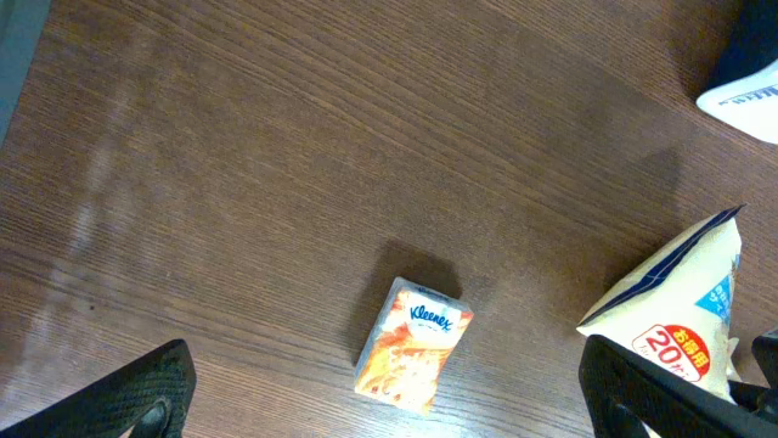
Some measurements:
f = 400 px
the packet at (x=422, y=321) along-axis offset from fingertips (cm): 12
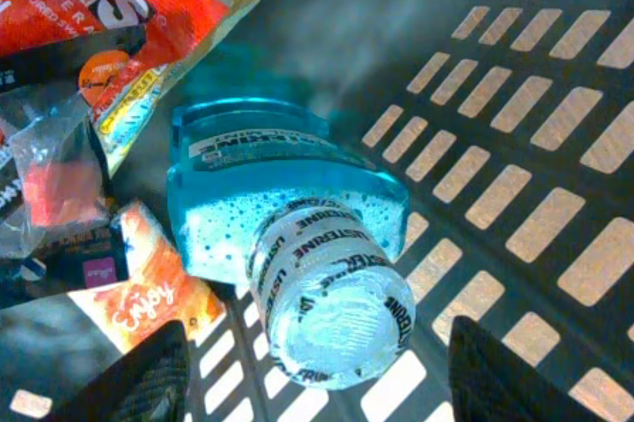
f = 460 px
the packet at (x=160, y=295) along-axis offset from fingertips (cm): 11
